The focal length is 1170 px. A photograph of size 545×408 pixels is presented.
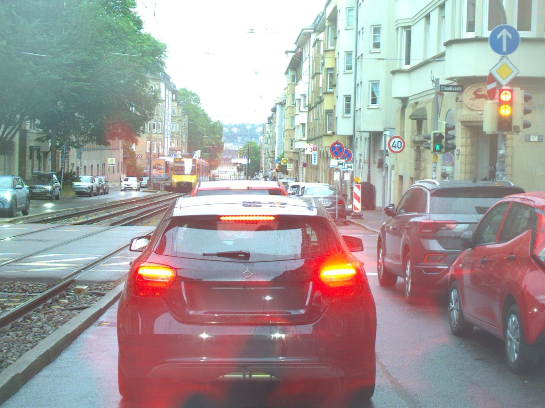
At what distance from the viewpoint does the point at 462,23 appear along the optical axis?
35849mm

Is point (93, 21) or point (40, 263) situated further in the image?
point (93, 21)

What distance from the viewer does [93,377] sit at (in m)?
9.20

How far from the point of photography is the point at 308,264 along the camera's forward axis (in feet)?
24.8

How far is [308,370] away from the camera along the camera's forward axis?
24.7 feet

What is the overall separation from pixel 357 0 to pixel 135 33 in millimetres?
14471

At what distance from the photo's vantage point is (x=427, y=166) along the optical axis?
44.1 metres

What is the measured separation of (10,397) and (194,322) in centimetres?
148

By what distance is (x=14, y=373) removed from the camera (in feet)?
29.2

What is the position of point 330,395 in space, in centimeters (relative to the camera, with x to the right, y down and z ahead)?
(41, 133, 817)

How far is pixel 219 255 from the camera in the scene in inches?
299

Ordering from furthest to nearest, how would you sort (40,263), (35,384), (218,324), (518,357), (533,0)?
(533,0)
(40,263)
(518,357)
(35,384)
(218,324)

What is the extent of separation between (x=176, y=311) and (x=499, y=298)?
11.9 feet

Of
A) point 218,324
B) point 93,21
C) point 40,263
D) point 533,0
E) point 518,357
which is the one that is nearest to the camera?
point 218,324

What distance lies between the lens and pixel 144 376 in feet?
25.0

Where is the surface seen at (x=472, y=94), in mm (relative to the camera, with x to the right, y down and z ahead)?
(6116, -3338, 35745)

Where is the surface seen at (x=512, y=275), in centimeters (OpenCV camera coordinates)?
(199, 59, 970)

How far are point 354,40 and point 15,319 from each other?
6172cm

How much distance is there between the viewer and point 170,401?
7614mm

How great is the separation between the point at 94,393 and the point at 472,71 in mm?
27744

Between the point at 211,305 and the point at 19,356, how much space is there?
2.90 meters

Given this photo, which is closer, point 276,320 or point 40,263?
point 276,320
